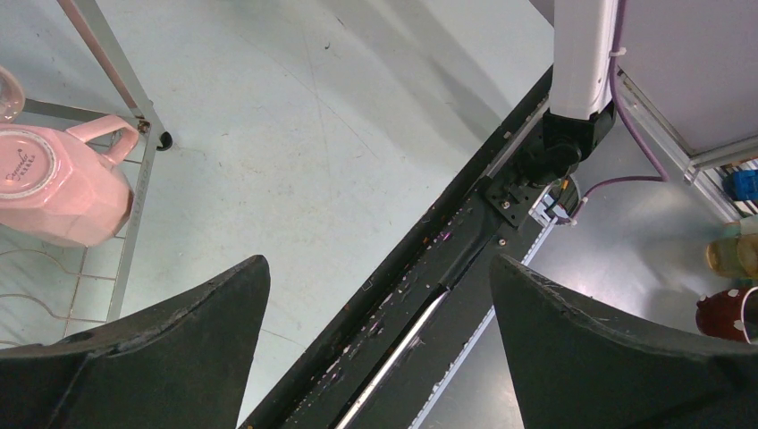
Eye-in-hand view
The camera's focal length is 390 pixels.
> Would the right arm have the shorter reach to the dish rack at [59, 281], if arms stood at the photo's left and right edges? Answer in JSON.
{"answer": "no"}
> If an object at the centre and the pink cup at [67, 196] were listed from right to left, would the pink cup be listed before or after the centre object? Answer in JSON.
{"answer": "after"}
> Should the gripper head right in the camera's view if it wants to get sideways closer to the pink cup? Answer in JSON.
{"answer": "no"}
